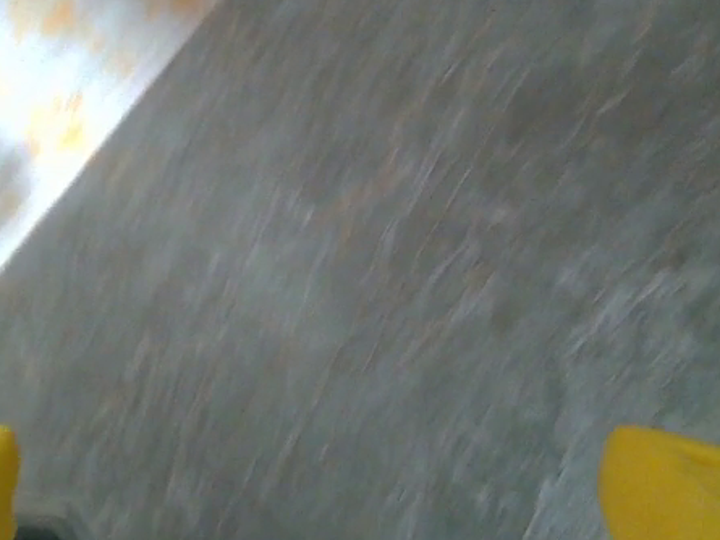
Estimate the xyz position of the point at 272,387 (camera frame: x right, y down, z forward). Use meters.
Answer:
(-0.039, 0.052, 0.285)

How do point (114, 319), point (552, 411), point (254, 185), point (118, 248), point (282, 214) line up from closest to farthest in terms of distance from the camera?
point (552, 411)
point (282, 214)
point (254, 185)
point (114, 319)
point (118, 248)

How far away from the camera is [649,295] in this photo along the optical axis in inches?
8.35

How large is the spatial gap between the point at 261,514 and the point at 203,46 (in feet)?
1.129

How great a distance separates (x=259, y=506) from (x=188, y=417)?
6.5 cm

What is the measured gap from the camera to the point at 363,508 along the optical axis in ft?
0.779

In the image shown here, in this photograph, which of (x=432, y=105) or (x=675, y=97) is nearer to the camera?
(x=675, y=97)

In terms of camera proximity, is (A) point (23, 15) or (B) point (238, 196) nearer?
(B) point (238, 196)

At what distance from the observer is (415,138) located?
0.298 meters

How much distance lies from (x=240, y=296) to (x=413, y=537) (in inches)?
5.81

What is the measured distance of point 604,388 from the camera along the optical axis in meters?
0.208

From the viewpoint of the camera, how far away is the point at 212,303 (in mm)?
330

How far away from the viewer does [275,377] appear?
0.938 ft

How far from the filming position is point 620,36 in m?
0.258

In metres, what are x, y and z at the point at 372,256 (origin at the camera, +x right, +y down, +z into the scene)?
(0.005, -0.006, 0.283)

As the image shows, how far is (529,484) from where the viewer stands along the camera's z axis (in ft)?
0.687

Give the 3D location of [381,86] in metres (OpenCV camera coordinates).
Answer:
(0.011, -0.096, 0.327)

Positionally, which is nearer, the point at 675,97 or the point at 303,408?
the point at 675,97

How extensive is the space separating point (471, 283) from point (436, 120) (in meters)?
0.088

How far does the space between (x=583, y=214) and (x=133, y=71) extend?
1.233 feet

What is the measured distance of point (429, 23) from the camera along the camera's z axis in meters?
0.327

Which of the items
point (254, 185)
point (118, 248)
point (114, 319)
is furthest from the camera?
point (118, 248)
